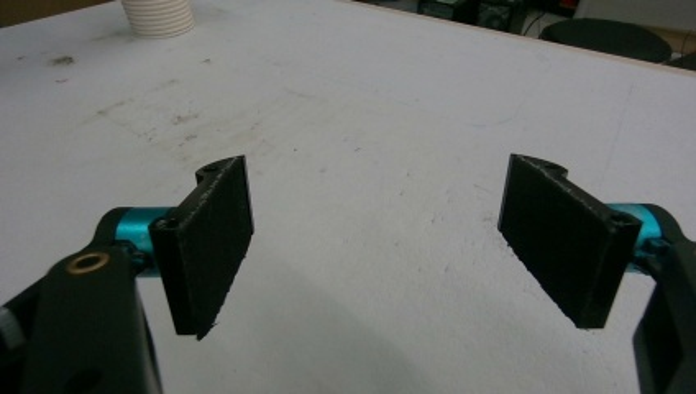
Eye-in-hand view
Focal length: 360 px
<question>How far is pixel (261, 176) beyond pixel (532, 191) as seen from the camera in centimeters? Round it. Leave out the unit.</question>
<answer>14</answer>
<question>Which has the lower depth value, pixel (417, 187) or pixel (467, 371)?</question>
<answer>pixel (467, 371)</answer>
<question>Please estimate how far pixel (417, 187) lies from pixel (453, 155). I need it in centimeters. Round it. Leave out the unit.</question>
<answer>5</answer>
